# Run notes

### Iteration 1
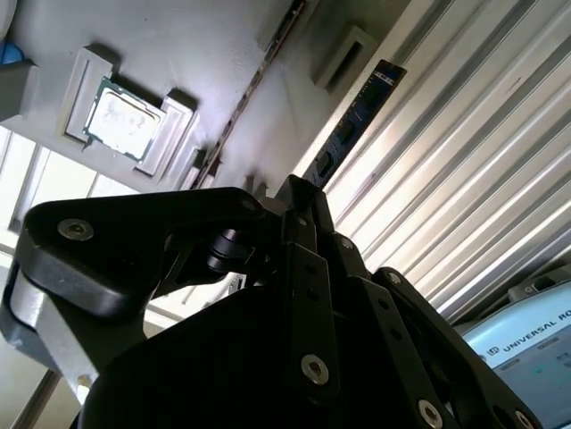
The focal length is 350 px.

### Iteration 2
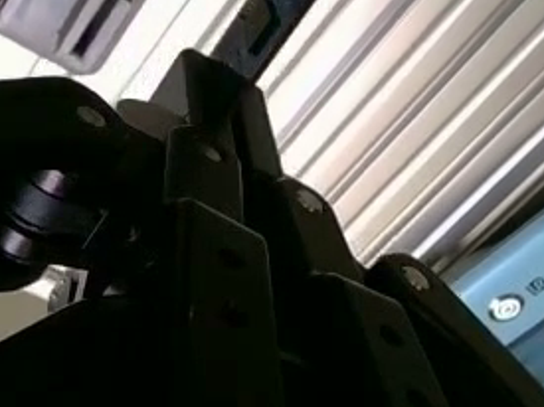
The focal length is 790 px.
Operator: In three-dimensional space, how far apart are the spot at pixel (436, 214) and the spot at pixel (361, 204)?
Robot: approx 39 millimeters
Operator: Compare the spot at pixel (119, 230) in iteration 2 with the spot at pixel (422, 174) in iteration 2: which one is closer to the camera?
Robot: Closer: the spot at pixel (119, 230) in iteration 2
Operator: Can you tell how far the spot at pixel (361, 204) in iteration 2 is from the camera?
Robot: Roughly 392 millimeters.
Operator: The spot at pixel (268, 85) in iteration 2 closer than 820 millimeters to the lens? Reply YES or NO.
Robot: YES
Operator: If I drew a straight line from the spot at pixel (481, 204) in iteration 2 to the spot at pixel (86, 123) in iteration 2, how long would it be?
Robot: My estimate is 324 millimeters.
